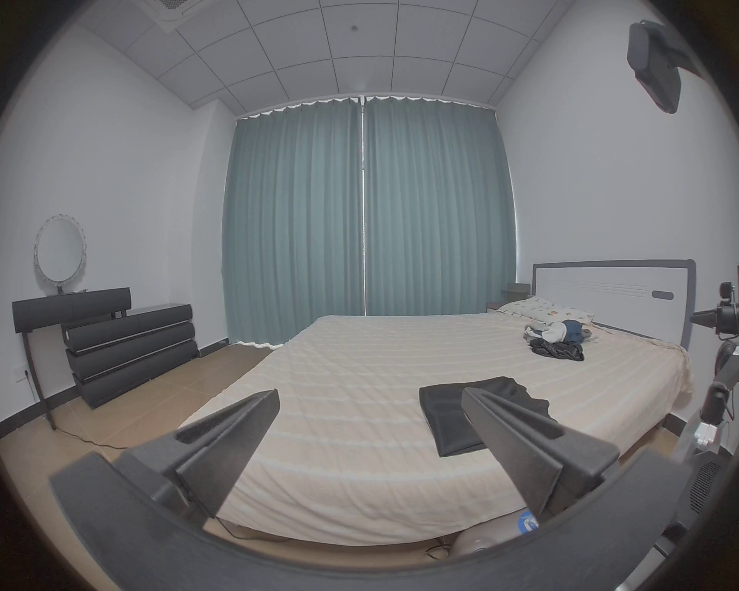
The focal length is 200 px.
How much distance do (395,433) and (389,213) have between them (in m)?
1.881

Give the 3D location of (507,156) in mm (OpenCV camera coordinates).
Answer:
(1623, -1632, 1733)

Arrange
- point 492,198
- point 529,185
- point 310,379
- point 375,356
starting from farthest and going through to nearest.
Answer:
point 492,198 > point 529,185 > point 375,356 > point 310,379

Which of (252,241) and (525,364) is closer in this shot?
(525,364)

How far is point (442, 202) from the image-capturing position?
6.099ft

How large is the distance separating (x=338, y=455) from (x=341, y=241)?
182.6cm

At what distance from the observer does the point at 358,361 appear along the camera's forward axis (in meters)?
0.757

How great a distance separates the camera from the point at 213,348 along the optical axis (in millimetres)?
1793

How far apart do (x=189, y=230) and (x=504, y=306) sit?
3.055 m

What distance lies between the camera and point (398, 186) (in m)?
1.854

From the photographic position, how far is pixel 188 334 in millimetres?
1478

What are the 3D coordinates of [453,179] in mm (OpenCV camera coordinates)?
(887, -1224, 1827)

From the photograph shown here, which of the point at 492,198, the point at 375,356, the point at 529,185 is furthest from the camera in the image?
the point at 492,198

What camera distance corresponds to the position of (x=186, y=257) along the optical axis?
4.887ft

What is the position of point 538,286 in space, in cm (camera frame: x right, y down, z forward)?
(157.9, -8.3, 151.4)

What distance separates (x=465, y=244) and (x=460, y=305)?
63.5 cm

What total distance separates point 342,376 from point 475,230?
1977 millimetres

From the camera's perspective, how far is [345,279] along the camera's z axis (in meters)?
1.963

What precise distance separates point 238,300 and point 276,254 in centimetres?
71.2

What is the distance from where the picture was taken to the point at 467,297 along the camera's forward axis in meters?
1.962

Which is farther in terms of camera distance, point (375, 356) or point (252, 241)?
point (252, 241)

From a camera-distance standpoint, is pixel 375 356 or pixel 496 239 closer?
pixel 375 356

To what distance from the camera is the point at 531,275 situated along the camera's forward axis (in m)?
1.649
